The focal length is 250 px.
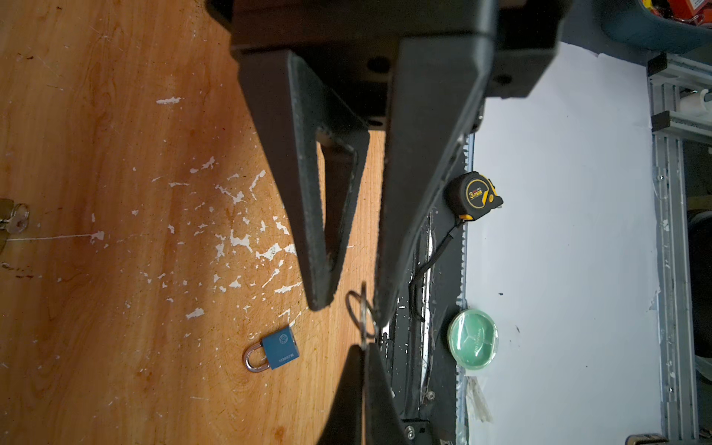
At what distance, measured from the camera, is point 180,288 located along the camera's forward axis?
0.306 m

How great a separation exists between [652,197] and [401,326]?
1.725 ft

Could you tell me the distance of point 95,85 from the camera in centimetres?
30.8

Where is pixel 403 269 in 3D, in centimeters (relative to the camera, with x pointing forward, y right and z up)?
(8.1, 1.4, -1.7)

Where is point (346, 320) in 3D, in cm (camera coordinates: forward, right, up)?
(33.8, -2.1, -13.4)

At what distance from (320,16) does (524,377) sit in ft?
1.618

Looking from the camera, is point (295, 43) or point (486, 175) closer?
point (295, 43)

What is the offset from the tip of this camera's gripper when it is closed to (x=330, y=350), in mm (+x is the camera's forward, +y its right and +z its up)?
(237, -41, -119)

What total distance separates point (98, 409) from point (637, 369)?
77.4cm

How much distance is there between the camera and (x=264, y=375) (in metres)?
0.314

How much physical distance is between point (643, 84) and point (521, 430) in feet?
2.068

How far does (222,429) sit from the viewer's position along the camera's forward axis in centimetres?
30.1

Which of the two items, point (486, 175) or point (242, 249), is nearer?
point (242, 249)

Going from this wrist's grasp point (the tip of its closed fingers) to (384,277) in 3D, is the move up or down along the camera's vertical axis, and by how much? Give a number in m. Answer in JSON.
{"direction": "up", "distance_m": 0.032}

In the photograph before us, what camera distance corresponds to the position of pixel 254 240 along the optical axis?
326 millimetres

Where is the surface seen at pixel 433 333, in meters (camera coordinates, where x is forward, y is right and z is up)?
(0.358, 0.102, -0.160)

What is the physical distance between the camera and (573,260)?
0.414m

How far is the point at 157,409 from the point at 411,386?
0.313 m

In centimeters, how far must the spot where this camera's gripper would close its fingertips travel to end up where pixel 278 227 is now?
26.6

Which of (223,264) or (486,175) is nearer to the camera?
(223,264)

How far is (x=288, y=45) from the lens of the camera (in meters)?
0.066

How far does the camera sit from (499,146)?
0.407 meters

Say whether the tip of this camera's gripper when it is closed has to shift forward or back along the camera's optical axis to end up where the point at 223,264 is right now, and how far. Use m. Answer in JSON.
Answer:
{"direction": "forward", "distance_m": 0.223}

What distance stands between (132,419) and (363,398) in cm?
37.9

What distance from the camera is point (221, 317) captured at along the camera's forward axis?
31.1cm
